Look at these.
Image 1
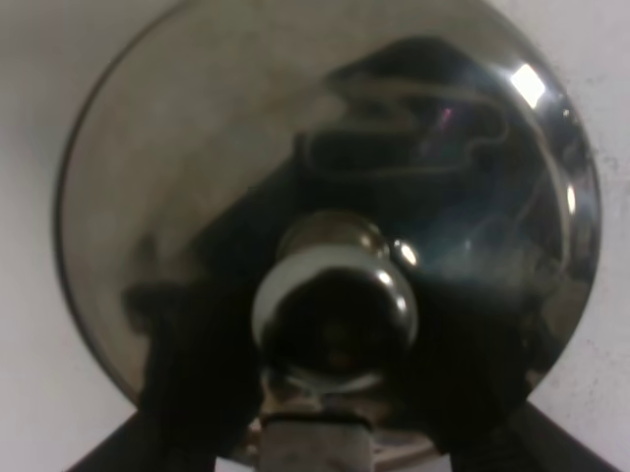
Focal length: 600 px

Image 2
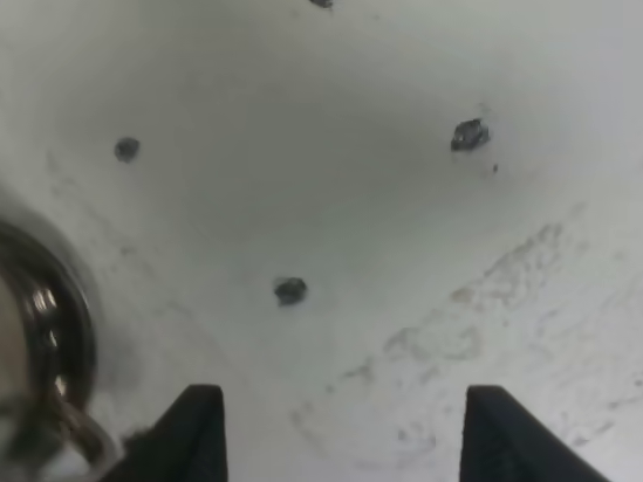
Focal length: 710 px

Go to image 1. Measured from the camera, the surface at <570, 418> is 190 millimetres away.
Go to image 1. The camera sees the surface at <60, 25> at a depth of 162 millimetres.
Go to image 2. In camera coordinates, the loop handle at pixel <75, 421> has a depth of 238 millimetres.
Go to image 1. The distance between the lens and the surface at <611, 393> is 188 millimetres.
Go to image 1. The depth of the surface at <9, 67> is 165 millimetres.
